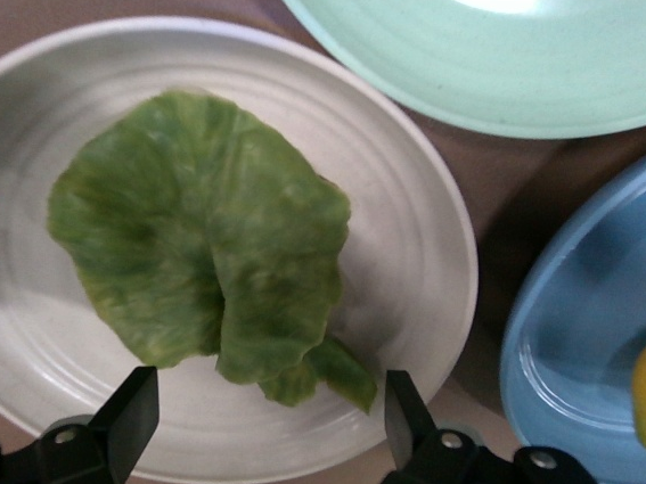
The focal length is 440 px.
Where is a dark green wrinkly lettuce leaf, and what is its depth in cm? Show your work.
Position in the image: (198, 227)
Edges: (94, 138), (316, 346)
Apparent size = √((316 − 94)² + (346 − 138)²) = 304 px
True size ≈ 10.0 cm
Distance = focal length × true size / apparent size = 440 × 10.0 / 304 = 14.5 cm
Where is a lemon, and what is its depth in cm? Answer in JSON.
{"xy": [642, 377], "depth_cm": 18.7}
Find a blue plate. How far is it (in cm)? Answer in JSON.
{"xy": [586, 314], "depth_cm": 18.4}
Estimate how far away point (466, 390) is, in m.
0.209
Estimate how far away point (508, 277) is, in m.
0.179
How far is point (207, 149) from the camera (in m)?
0.137
